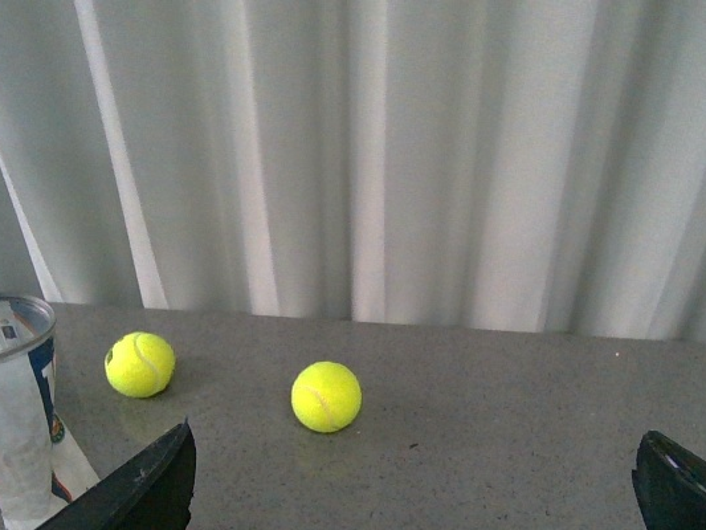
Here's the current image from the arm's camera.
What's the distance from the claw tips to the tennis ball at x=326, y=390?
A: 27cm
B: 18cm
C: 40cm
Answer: C
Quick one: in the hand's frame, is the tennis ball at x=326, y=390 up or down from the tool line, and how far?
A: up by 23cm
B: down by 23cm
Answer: B
